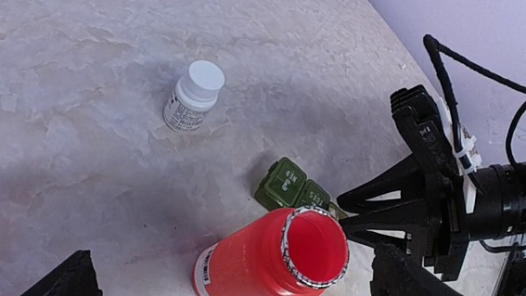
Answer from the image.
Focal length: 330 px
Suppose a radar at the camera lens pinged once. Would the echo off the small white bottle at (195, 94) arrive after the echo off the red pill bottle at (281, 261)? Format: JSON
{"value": "yes"}
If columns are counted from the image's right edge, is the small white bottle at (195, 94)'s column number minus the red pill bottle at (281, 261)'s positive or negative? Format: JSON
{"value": "positive"}
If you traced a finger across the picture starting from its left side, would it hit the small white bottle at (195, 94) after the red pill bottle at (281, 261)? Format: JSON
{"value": "no"}
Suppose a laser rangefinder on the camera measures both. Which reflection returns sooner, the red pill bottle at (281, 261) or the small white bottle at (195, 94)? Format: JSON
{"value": "the red pill bottle"}
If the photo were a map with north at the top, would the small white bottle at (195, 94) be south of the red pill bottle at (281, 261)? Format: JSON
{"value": "no"}
